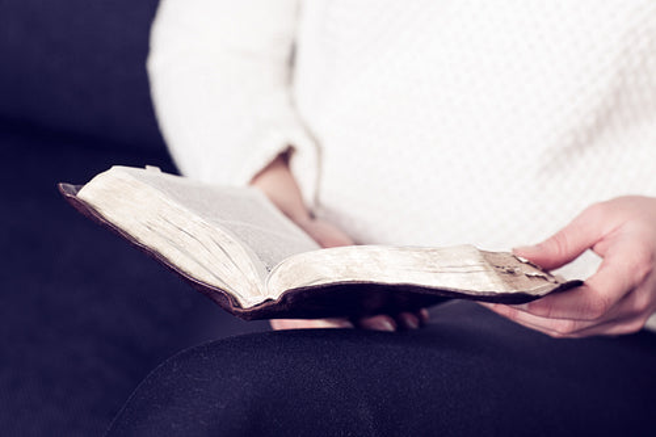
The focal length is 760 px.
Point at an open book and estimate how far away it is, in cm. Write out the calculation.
Pixel: (287, 257)
Endpoints: (59, 187), (575, 285)
Span in pixels = sqrt((575 - 59)^2 + (285 - 187)^2) = 525 px
Actual span: about 27.5 cm
Distance from the camera = focal length * actual span / span in pixels = 760 * 27.5 / 525 = 39.8 cm
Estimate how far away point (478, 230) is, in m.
0.57
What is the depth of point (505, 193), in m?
0.55
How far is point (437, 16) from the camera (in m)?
0.54
